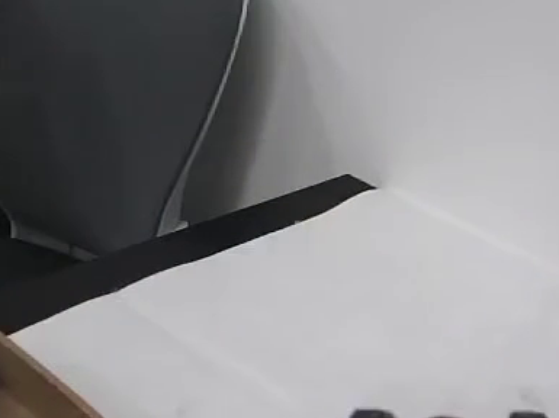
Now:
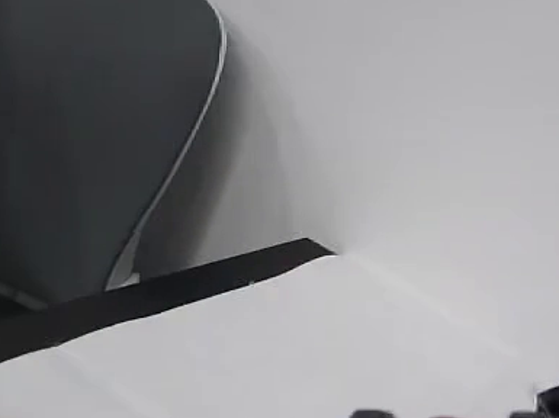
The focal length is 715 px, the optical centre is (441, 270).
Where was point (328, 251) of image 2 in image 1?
[369, 186]
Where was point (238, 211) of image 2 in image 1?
[277, 152]
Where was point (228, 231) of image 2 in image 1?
[269, 173]
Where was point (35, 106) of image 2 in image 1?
[70, 60]
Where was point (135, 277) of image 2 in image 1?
[184, 223]
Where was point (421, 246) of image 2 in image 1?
[462, 174]
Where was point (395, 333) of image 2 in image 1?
[441, 264]
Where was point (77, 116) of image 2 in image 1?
[112, 67]
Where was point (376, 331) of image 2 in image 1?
[422, 263]
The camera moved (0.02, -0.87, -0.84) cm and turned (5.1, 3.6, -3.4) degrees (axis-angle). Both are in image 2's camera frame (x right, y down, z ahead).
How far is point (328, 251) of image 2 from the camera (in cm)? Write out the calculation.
Match in image 1: (369, 186)
Lens distortion: small
Corrected for the turn = (369, 186) rotated by (-5.1, -3.6, 3.4) degrees = (327, 244)
Shift in y = 244 - 251 = -7 px, too small to triangulate
Estimated depth ≈ 94.8 cm
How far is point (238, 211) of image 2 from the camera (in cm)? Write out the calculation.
Match in image 1: (277, 152)
Lens distortion: small
Corrected for the turn = (277, 152) rotated by (-5.1, -3.6, 3.4) degrees = (237, 204)
Shift in y = 204 - 211 = -7 px, too small to triangulate
Estimated depth ≈ 103.6 cm
